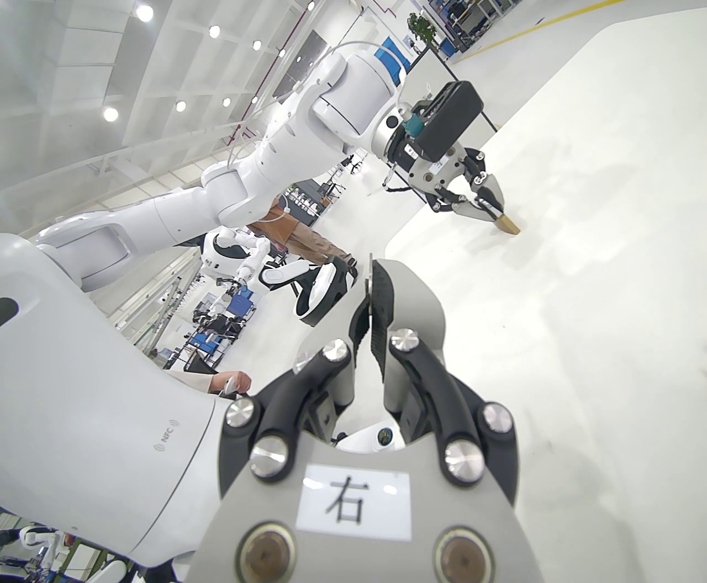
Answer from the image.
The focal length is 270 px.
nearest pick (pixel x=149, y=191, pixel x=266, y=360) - pixel x=266, y=360
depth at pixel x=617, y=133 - 27 centimetres
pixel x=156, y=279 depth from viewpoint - 456 centimetres
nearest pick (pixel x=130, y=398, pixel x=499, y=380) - pixel x=499, y=380
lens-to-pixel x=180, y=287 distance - 477 centimetres
